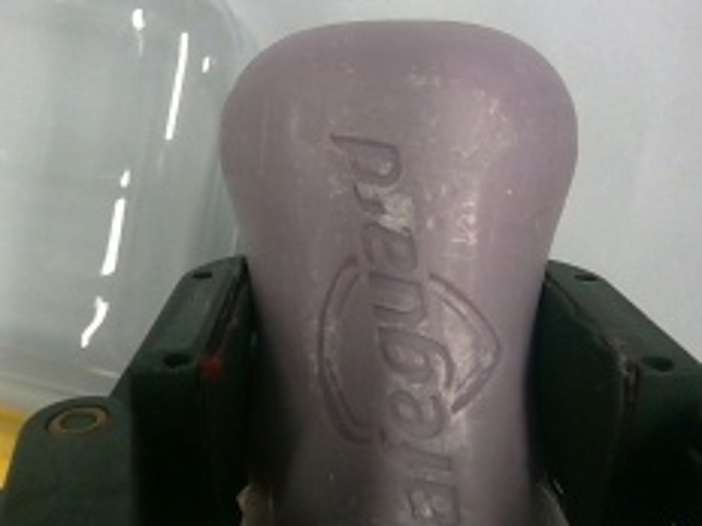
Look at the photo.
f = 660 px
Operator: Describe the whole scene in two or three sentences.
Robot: A pale purple bar of soap with lettering pressed into its face is held between two dark gripper jaws. A clear plastic container with shiny reflections sits to the left, and the background is a plain pale surface. A small patch of yellow shows at the lower left edge.
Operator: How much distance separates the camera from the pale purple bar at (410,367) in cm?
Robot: About 7.9 centimeters from the camera.
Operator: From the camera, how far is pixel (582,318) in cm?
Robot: Its depth is about 8.2 centimeters.
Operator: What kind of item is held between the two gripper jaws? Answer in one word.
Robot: Soap
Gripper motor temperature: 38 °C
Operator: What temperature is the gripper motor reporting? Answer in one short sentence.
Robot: The gripper motor is at 38 °C.
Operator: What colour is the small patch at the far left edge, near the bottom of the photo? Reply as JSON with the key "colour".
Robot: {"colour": "yellow"}
